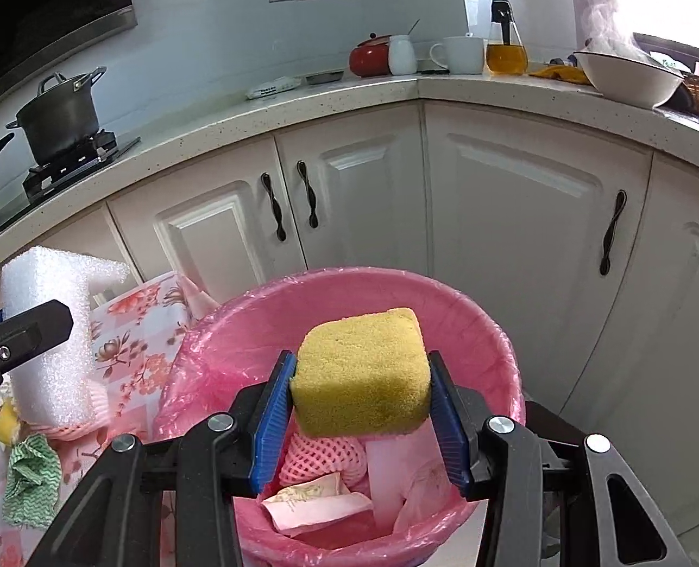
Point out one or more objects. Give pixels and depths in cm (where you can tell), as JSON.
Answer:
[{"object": "pink-lined bin", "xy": [486, 348], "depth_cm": 21.6}, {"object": "yellow sponge", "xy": [361, 373], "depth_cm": 10.3}, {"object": "green cloth", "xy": [30, 478]}]

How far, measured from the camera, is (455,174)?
1.974ft

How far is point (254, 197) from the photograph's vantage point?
0.540 metres

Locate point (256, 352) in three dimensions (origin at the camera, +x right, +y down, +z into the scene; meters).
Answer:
(-0.086, 0.064, 0.297)

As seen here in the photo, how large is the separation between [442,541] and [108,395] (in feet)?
1.231

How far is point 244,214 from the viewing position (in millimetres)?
547

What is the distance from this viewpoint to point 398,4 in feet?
2.381

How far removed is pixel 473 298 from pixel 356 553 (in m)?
0.670

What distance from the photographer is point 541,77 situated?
1.790 ft

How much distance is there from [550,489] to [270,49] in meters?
1.176

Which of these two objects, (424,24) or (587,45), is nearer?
(587,45)

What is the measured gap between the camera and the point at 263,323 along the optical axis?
293 mm

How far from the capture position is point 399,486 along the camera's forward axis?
266 mm

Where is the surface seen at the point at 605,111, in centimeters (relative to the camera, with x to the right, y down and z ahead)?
(29.4, -19.8, 26.3)

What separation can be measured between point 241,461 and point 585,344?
57.8 centimetres

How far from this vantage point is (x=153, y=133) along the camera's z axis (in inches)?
31.42

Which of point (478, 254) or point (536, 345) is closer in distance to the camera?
point (536, 345)

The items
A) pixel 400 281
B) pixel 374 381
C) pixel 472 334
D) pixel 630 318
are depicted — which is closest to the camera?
pixel 374 381
